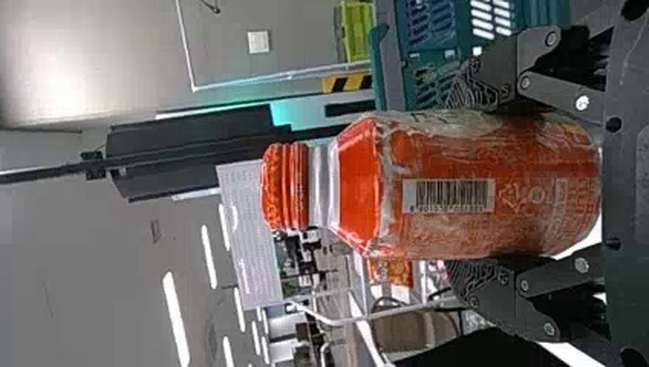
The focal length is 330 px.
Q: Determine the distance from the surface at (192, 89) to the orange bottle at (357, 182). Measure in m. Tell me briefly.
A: Around 2.00 m.
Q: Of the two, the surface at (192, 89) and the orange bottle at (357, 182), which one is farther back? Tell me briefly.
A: The surface at (192, 89), by depth.
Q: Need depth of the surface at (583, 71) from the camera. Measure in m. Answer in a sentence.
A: It's about 0.11 m away.
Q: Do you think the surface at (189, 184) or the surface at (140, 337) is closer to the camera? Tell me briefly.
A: the surface at (189, 184)
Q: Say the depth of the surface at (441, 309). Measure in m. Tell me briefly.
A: 1.76 m.
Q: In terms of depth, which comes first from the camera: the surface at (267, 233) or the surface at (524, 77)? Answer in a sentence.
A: I'd say the surface at (524, 77).
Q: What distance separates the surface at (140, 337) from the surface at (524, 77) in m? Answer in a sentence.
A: My estimate is 3.97 m.
